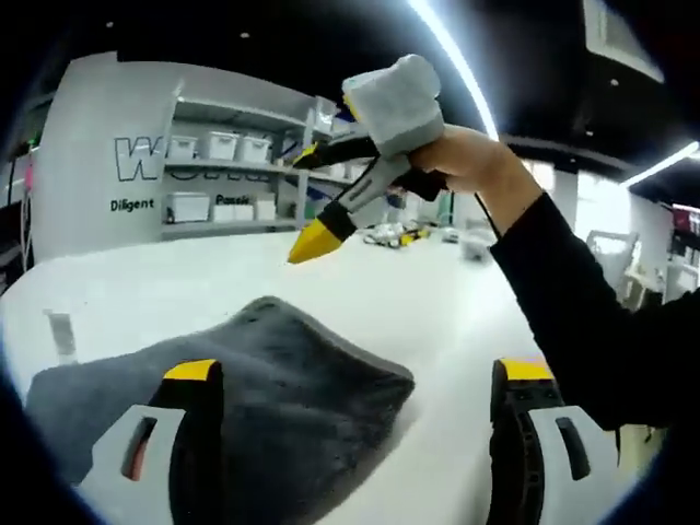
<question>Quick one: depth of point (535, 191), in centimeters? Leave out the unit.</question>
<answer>16.5</answer>
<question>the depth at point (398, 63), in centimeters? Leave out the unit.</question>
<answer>12.9</answer>
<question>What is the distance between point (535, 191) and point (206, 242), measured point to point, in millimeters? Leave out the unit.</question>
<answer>987</answer>
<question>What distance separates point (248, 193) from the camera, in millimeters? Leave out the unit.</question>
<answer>2728</answer>
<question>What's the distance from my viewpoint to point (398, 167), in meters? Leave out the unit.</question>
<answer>0.210</answer>
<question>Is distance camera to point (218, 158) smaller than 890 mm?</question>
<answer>nope</answer>
